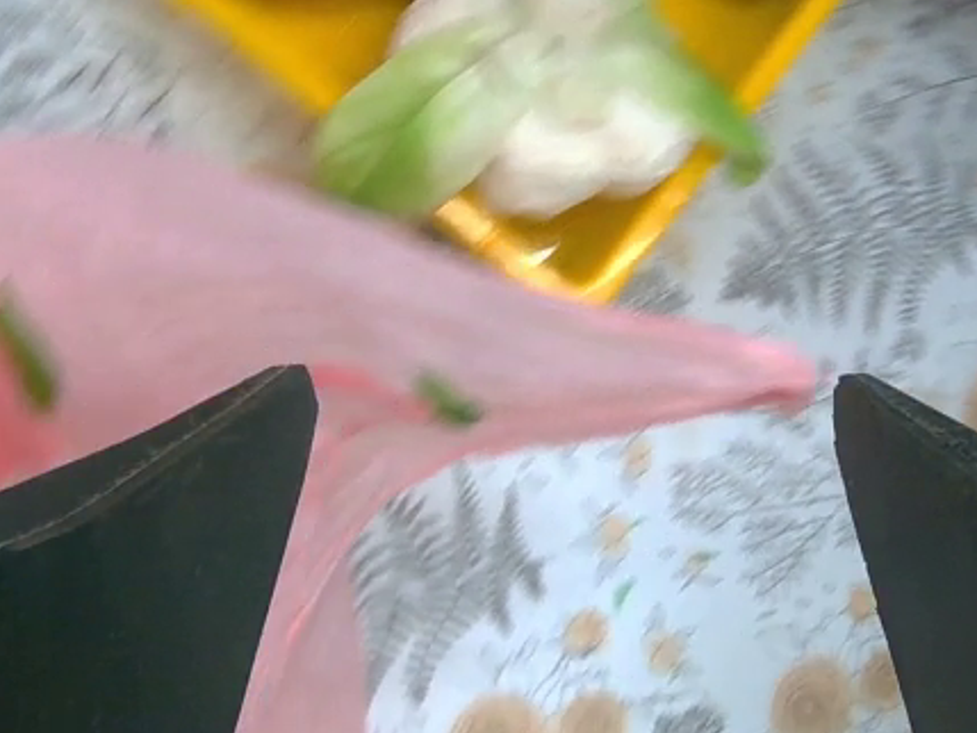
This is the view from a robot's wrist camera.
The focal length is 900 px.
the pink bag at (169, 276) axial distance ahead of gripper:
7 cm
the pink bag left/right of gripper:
left
